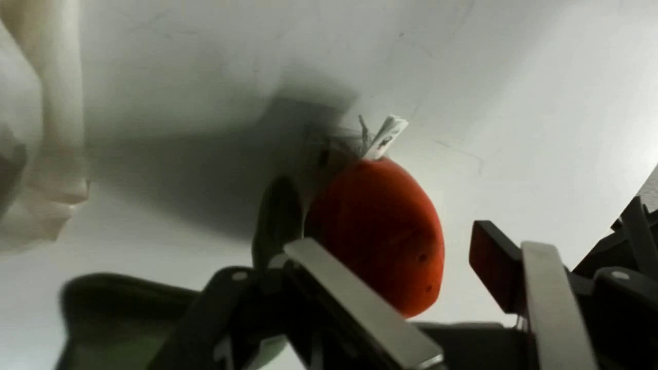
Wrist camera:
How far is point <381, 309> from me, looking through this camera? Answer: The depth is 3.6 in.
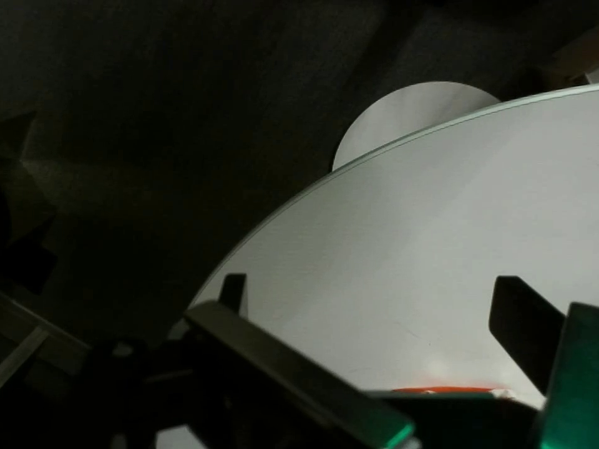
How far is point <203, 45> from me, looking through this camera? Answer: The depth is 45.6 in.
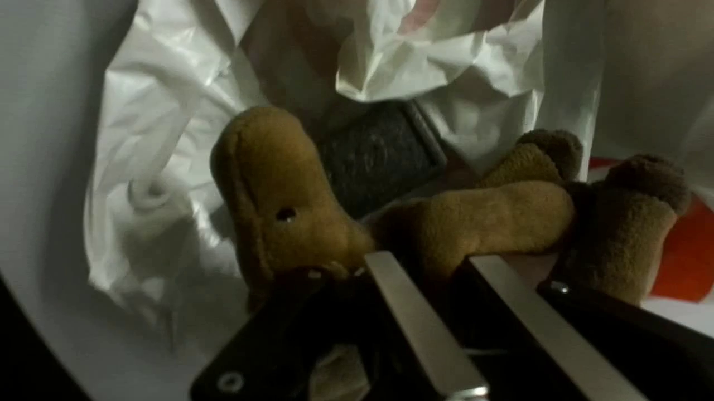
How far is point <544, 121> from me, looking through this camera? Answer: The depth is 9.2 in.
